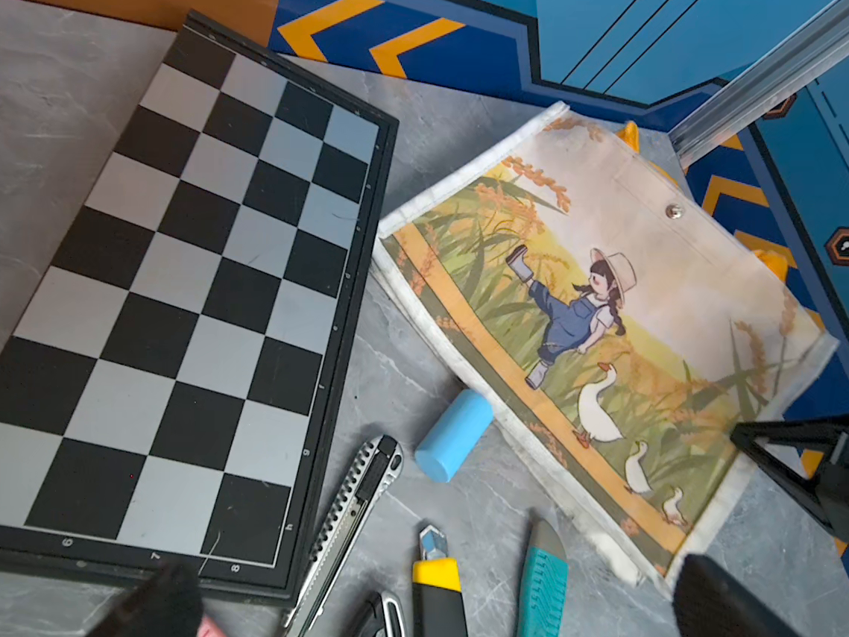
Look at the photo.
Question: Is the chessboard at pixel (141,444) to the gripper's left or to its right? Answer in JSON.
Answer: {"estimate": "left"}

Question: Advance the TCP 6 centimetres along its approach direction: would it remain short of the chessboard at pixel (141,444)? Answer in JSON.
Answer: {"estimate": true}

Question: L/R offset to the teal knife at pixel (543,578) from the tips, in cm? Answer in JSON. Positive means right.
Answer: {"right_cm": 6.9}

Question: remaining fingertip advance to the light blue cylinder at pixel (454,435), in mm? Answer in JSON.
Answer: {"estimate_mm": 204}

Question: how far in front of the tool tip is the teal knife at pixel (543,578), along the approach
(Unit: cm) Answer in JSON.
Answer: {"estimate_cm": 16.4}

